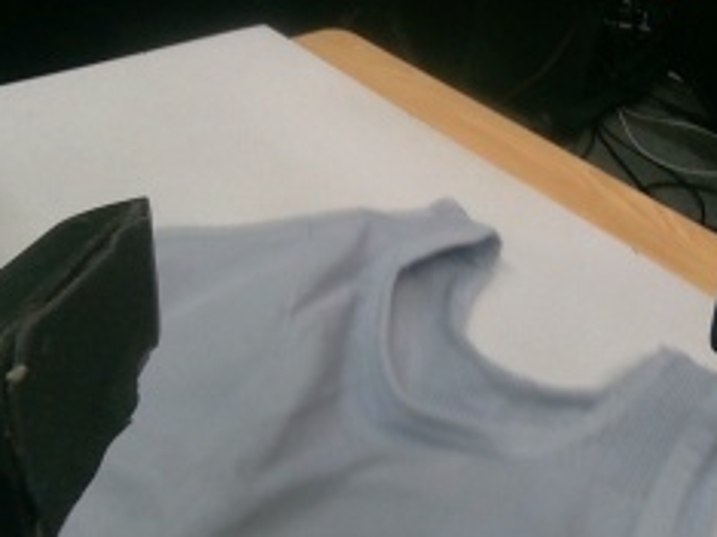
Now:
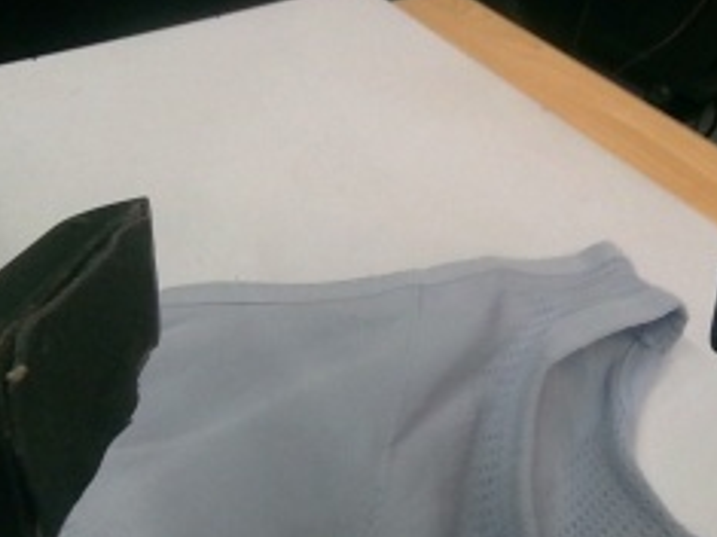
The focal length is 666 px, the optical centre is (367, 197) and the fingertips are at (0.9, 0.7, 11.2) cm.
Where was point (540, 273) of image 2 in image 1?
[397, 216]
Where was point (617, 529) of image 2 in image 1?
[450, 369]
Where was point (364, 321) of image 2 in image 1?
[269, 245]
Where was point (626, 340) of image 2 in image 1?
[461, 262]
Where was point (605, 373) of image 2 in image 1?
[447, 285]
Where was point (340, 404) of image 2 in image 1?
[256, 292]
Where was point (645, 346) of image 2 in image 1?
[475, 266]
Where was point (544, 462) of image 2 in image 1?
[400, 334]
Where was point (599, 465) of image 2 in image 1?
[439, 335]
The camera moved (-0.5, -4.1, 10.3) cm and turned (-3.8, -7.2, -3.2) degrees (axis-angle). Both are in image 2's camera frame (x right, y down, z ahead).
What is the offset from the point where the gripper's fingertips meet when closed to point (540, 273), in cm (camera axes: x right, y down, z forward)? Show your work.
In image 1: (397, 216)
Lens distortion: small
With the camera's turn undone = (397, 216) rotated by (3.8, 7.2, 3.2) degrees = (482, 176)
Parallax in y = 176 - 273 = -97 px
Pixels from centre = 176 - 197 = -21 px
Depth = (focal length * move down - pixels from centre * move ahead) / parallax = (666 * (-4.1) - (-21) * 10.3) / (-97) = (-2730.6 - (-216.3)) / (-97) = -2514.3 / (-97) = 25.9 cm
Right of the camera = (x - centre x) * depth / focal length = (540 - 367) * 25.9 / 666 = 6.7 cm
Down from the camera = (y - centre y) * depth / focal length = (273 - 197) * 25.9 / 666 = 3.0 cm
From the fingertips = (right, down, depth) - fingertips = (6.7, 3.0, 25.9) - (0.9, 0.7, 11.2) = (5.8, 2.3, 14.7) cm
Between the fingers? no
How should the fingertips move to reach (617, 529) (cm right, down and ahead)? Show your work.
In image 1: (450, 369)
Lens distortion: small
With the camera's turn undone = (450, 369) rotated by (3.8, 7.2, 3.2) degrees = (526, 333)
Parallax in y = 333 - 529 = -196 px
Pixels from centre = 333 - 197 = 136 px
Depth = (focal length * move down - pixels from centre * move ahead) / parallax = (666 * (-4.1) - 136 * 10.3) / (-196) = (-2730.6 - 1400.8) / (-196) = -4131.4 / (-196) = 21.1 cm
Right of the camera = (x - centre x) * depth / focal length = (617 - 367) * 21.1 / 666 = 7.9 cm
Down from the camera = (y - centre y) * depth / focal length = (529 - 197) * 21.1 / 666 = 10.5 cm
From the fingertips = (right, down, depth) - fingertips = (7.9, 10.5, 21.1) - (0.9, 0.7, 11.2) = (7.0, 9.8, 9.9) cm
Between the fingers? no
